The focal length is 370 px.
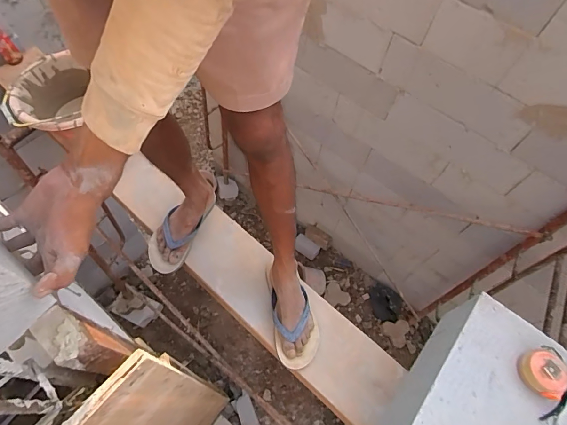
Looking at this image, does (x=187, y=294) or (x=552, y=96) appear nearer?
(x=552, y=96)

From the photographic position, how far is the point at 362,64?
156.5cm

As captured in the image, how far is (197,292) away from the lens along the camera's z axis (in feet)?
8.822

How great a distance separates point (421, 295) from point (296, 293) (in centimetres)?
159.9

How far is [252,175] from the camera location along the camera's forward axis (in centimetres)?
68.2

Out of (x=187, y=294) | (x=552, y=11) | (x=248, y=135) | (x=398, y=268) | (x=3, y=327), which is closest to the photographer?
(x=3, y=327)

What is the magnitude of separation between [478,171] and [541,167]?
0.237 m

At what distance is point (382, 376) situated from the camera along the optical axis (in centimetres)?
84.6

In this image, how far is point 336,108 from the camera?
72.75 inches

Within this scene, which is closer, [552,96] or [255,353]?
[552,96]

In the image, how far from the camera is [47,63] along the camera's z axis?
1012 mm

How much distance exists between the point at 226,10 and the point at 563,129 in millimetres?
1319

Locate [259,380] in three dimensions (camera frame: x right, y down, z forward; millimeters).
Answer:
(-150, 1049, 2287)

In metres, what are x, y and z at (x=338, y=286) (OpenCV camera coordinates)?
(0.395, 0.532, 2.657)

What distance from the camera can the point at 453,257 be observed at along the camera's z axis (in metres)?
2.016

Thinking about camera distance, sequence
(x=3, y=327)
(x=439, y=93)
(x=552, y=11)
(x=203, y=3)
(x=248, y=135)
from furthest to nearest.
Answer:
(x=439, y=93) → (x=552, y=11) → (x=248, y=135) → (x=3, y=327) → (x=203, y=3)

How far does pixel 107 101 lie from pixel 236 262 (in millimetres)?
679

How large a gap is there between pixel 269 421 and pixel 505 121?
1.996m

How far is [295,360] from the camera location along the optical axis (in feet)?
2.730

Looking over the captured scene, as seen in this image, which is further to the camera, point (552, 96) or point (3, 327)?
point (552, 96)

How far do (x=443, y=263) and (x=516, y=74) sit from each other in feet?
3.776

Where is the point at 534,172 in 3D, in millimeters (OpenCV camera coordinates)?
(883, -140, 1314)

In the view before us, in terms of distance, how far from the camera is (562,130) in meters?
1.213
